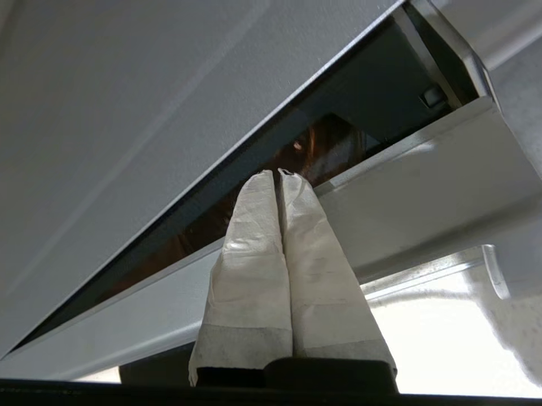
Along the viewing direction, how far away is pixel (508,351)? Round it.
13 inches
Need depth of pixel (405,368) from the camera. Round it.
14 inches
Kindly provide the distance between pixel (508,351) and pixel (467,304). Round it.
2 inches
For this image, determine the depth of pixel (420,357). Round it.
14 inches
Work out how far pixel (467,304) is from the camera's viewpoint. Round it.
14 inches
